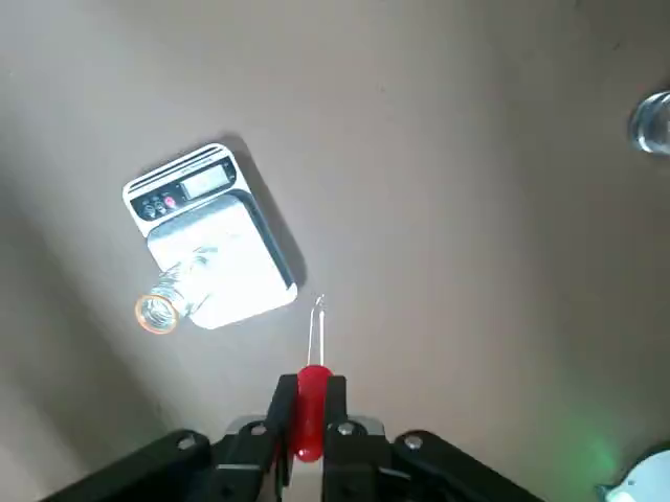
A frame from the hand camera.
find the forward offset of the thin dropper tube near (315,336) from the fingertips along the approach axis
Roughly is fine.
37 cm
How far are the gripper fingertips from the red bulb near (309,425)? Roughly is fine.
3 cm
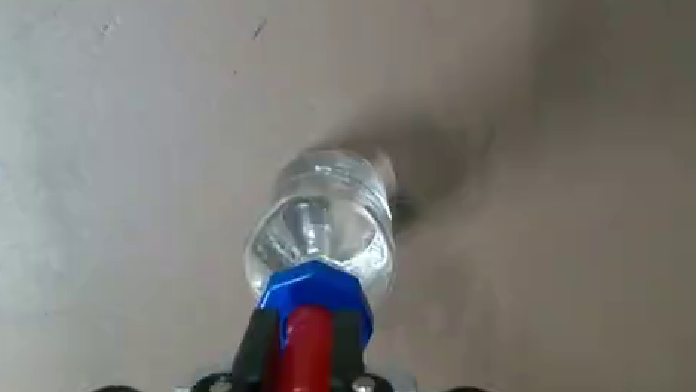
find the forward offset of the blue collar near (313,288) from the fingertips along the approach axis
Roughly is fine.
1 cm
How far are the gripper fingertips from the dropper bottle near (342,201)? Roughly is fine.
7 cm
